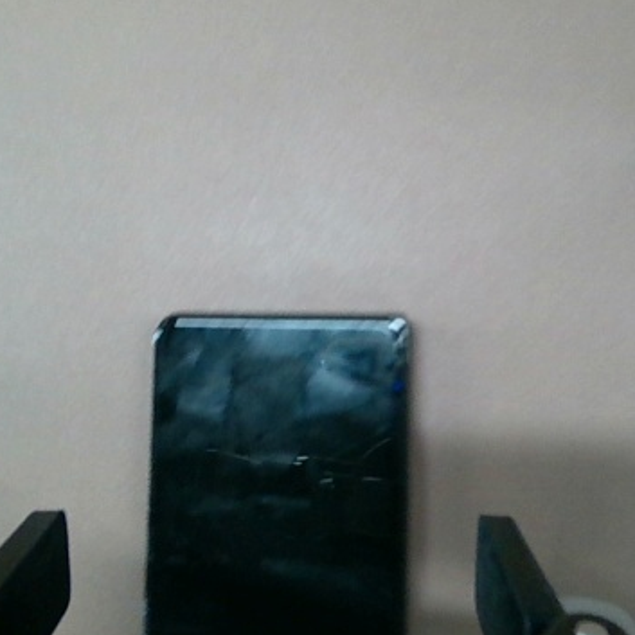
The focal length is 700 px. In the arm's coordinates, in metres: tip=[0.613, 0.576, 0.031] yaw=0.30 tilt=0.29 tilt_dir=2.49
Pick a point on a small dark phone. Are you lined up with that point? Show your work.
Small dark phone: at (277, 493)
Going straight down, the gripper lands at: (303, 508)
Gap right in the image ≈ -0.007 m
Gap up in the image ≈ 0.004 m
Image right, in the arm's axes = (cos(yaw), sin(yaw)) = (cos(0.30), sin(0.30)) = (0.955, 0.296)
Image up, in the arm's axes = (-sin(yaw), cos(yaw)) = (-0.296, 0.955)
Move = gap right * image right + gap up * image up = -0.007 * (0.955, 0.296) + 0.004 * (-0.296, 0.955) = (-0.008, 0.002) m
New position = tip + move = (0.613, 0.576) + (-0.008, 0.002) = (0.605, 0.578) m
Length of the move = sqrt((-0.008)^2 + 0.002^2) = 0.008 m
Lined up (within 0.02 m)? 0.008 < 0.02, so yes
